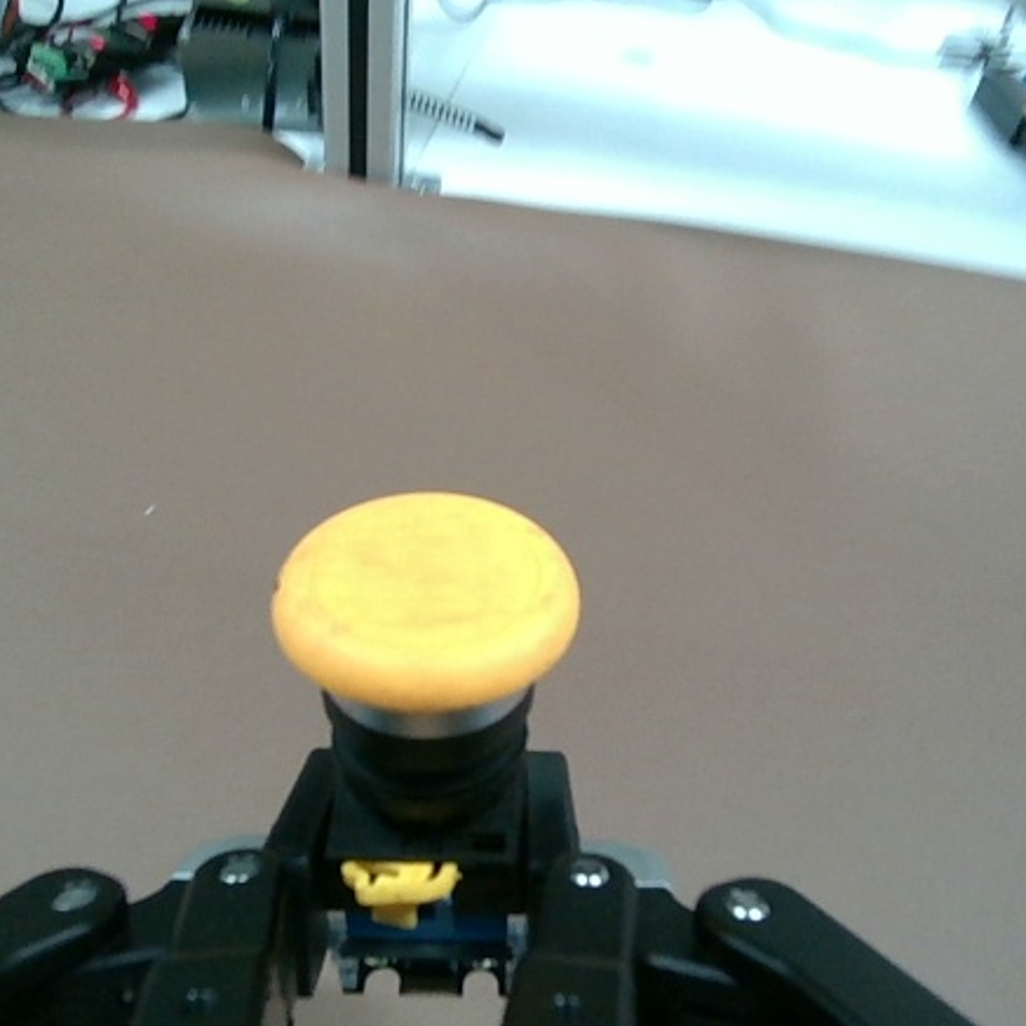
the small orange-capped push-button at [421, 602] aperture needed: 4cm.
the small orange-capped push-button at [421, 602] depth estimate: 11cm.
